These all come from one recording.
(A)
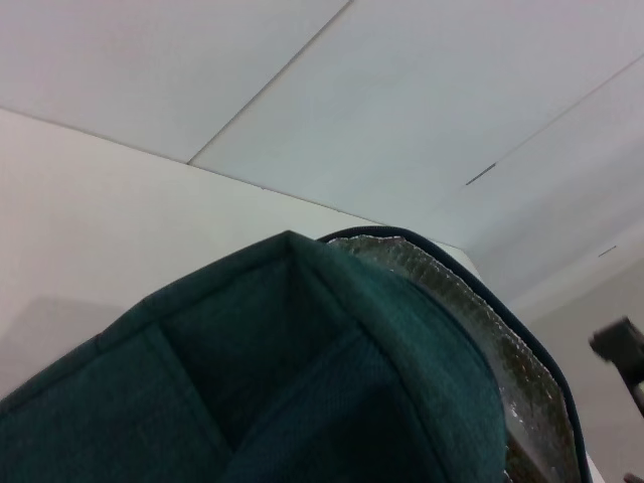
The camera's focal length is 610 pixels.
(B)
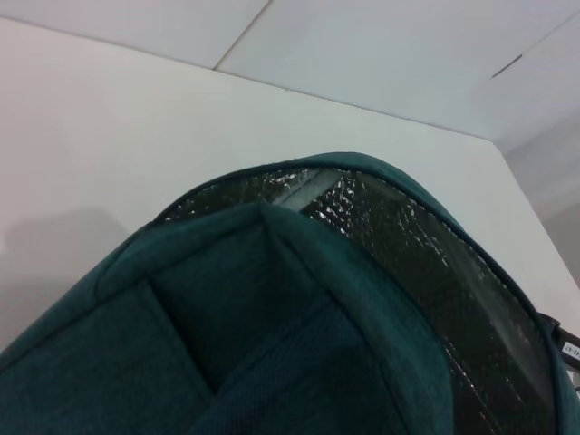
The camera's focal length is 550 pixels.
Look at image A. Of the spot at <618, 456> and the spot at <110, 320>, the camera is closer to the spot at <110, 320>.
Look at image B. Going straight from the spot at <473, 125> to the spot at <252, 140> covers 46.2 cm.
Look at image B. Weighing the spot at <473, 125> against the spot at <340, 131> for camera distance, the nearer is the spot at <340, 131>.
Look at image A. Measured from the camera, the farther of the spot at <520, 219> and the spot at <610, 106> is the spot at <520, 219>.
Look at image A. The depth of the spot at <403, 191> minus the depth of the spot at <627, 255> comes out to -79.7 cm.
